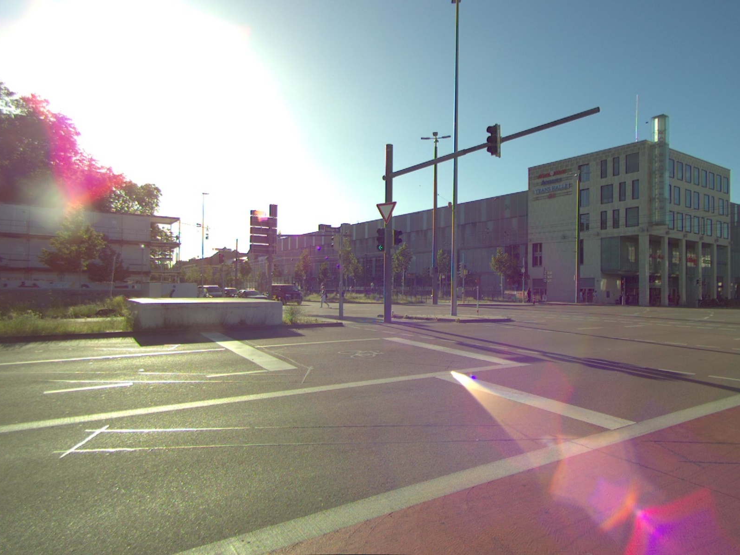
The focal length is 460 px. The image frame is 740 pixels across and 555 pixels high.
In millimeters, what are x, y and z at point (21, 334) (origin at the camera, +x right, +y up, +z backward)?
(-7828, -1231, -10022)

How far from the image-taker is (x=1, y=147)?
45496 millimetres

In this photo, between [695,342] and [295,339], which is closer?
[295,339]

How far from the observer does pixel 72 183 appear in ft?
160

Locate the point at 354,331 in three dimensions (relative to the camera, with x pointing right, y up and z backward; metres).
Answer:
(-0.44, -1.40, -12.10)

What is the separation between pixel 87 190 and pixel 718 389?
2347 inches

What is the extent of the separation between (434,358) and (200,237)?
127 feet

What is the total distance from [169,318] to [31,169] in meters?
52.0

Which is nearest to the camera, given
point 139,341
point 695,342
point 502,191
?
point 139,341

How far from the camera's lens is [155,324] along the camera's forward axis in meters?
11.8

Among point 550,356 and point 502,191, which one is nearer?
point 550,356

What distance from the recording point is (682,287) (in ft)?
220

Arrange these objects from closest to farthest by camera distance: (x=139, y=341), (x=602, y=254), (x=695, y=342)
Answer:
(x=139, y=341) → (x=695, y=342) → (x=602, y=254)

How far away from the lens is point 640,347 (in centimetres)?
1069

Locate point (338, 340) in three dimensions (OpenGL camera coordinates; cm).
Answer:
(-74, -140, -1050)

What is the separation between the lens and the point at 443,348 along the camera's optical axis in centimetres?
977

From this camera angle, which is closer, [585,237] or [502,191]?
[585,237]

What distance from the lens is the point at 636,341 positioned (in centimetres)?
1180

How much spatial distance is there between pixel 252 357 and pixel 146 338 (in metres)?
3.51

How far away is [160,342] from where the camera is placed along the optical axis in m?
9.94

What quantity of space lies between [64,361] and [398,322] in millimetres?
9665

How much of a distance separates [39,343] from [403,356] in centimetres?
742

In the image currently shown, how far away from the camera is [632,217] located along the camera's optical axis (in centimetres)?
6238
